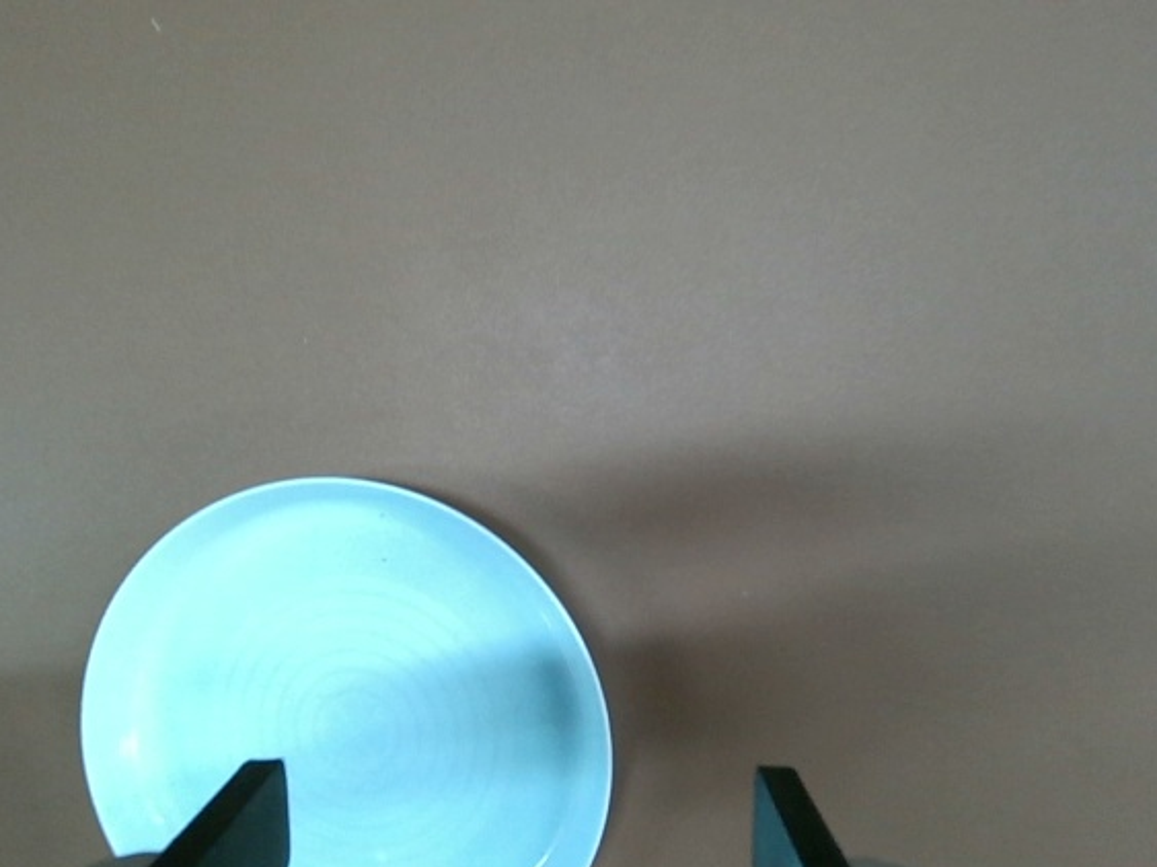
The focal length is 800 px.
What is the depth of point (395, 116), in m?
0.261
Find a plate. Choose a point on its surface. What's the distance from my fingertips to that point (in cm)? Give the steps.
Where the fingertips would meet: at (528, 785), depth ≈ 16.4 cm
Plate: at (340, 627), depth ≈ 27.8 cm
Ahead = object depth - fingertip depth = 27.8 - 16.4 = 11.4 cm
Right of the fingertips ≈ -7.3 cm
Down from the fingertips ≈ -1.4 cm
Straight-line distance = sqrt(ahead^2 + right^2 + down^2) = sqrt(11.4^2 + (-7.3)^2 + (-1.4)^2) = 13.6 cm
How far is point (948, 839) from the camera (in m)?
0.266
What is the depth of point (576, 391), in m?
0.264
